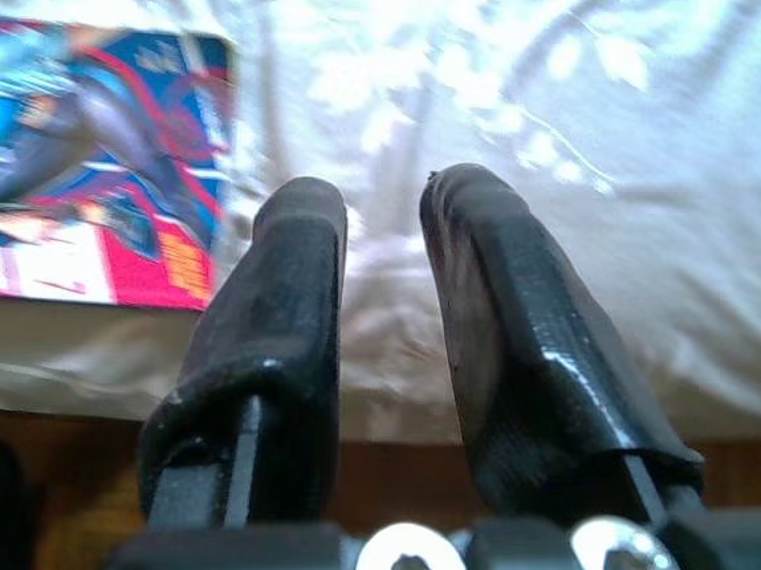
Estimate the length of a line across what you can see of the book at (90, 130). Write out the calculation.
True size ≈ 15.8 cm
Edges: (78, 302), (98, 27)
Size in the image = sqrt((98 - 78)^2 + (302 - 27)^2) = 276 px
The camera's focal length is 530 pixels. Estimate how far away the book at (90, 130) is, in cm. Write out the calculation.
Distance from the camera = focal length * true size / size in the image = 530 * 15.8 / 276 = 30.3 cm
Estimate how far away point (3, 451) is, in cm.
84.3
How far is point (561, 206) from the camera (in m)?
0.314
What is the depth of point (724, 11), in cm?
33.6
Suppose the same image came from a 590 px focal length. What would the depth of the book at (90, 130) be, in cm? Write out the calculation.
Distance from the camera = focal length * true size / size in the image = 590 * 15.8 / 276 = 33.8 cm
